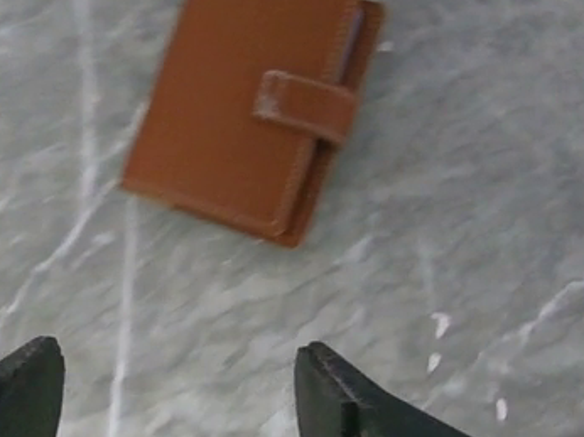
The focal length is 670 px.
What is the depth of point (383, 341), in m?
0.268
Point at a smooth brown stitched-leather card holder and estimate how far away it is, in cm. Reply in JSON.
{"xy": [242, 139], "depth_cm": 25.7}
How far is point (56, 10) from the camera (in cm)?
29.0
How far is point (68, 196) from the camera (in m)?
0.286
